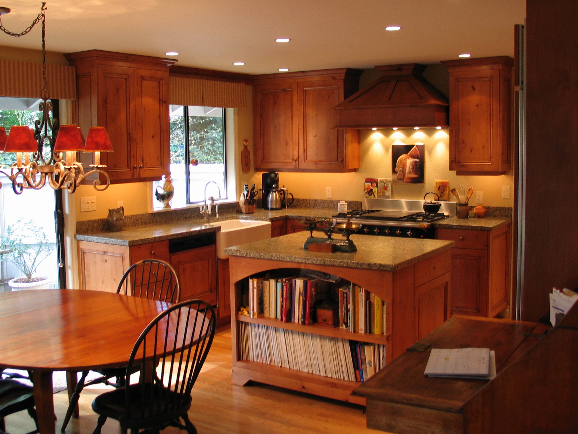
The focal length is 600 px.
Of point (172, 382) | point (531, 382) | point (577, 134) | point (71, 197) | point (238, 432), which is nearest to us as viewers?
point (531, 382)

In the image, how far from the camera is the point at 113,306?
3.29 metres

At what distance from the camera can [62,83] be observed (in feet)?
14.9

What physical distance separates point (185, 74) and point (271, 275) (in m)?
2.60

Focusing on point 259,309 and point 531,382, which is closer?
point 531,382

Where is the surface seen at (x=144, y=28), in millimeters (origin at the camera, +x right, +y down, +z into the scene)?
(-902, -1175, 3717)

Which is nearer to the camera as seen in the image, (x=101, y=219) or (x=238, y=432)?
(x=238, y=432)

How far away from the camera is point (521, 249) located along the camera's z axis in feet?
9.01

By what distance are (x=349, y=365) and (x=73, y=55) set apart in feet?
10.2

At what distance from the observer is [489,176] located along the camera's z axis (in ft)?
18.7

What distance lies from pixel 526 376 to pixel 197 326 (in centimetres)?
167

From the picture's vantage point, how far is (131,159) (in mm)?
4862

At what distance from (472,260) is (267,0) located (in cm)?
310

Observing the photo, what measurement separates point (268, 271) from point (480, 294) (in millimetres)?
2217

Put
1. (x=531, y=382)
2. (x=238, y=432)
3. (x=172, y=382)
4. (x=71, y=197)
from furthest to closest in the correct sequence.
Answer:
(x=71, y=197), (x=172, y=382), (x=238, y=432), (x=531, y=382)

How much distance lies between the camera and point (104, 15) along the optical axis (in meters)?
3.30

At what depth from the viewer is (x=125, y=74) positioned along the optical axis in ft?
15.6

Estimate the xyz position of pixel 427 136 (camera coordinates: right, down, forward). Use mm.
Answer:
(1366, -792, 5947)

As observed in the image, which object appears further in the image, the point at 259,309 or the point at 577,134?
the point at 259,309

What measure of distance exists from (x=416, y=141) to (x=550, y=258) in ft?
11.4

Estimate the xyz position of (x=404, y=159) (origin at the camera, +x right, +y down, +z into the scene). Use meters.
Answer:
(1.16, -0.58, 6.09)

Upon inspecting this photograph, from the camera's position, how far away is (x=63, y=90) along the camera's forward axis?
4563mm

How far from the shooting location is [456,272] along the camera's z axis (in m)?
5.29
